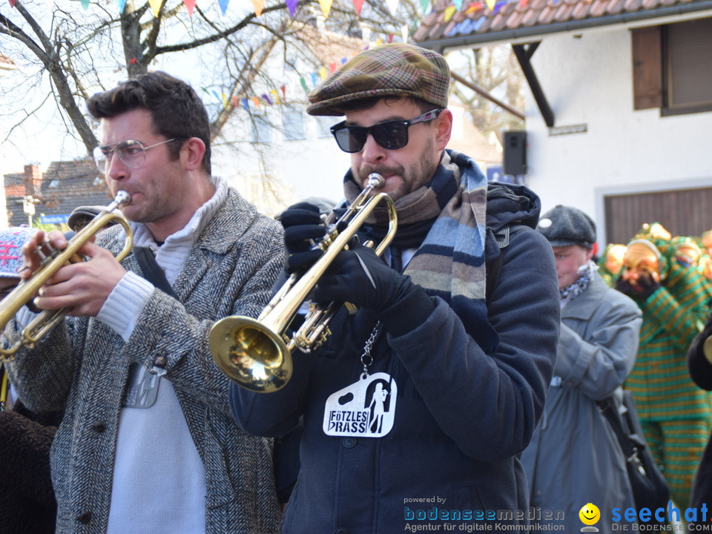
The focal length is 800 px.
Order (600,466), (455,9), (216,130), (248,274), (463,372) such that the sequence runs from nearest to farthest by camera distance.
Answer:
1. (463,372)
2. (248,274)
3. (600,466)
4. (216,130)
5. (455,9)

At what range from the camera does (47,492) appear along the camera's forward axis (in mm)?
2739

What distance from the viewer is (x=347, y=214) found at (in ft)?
6.82

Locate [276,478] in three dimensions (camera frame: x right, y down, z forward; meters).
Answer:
(-0.25, 0.66, 2.50)

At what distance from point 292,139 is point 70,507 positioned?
5262 mm

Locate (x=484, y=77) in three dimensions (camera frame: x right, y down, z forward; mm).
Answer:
(3771, -5553, 23587)

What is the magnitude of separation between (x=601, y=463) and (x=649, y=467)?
0.37 metres

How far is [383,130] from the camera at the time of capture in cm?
218

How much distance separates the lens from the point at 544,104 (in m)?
12.1

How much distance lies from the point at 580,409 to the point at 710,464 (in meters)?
0.89

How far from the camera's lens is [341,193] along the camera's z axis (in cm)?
1765

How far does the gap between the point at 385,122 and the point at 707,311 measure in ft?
12.1

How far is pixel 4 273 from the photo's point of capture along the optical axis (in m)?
2.99

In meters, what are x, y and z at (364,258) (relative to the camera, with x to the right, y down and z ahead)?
(0.02, -0.02, 1.87)

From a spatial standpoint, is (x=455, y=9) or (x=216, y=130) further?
(x=455, y=9)

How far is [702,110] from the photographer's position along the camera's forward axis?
37.3ft

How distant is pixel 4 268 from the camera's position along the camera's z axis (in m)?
3.00

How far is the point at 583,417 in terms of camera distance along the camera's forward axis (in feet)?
13.1

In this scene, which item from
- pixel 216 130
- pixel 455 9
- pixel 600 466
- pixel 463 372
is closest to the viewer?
pixel 463 372

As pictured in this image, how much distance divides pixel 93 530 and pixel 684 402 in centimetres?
397

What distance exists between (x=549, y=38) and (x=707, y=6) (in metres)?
2.29

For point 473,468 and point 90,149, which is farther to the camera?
point 90,149
